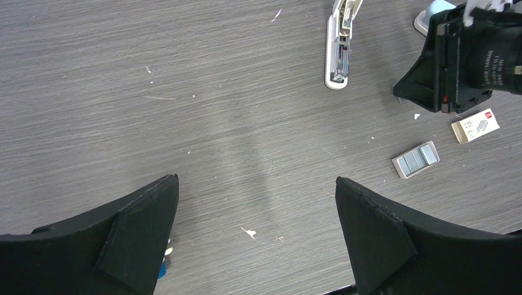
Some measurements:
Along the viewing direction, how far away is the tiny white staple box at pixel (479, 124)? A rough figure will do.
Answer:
36 cm
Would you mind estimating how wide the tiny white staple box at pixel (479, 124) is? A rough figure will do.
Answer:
3 cm
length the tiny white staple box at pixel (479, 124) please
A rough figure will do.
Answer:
6 cm
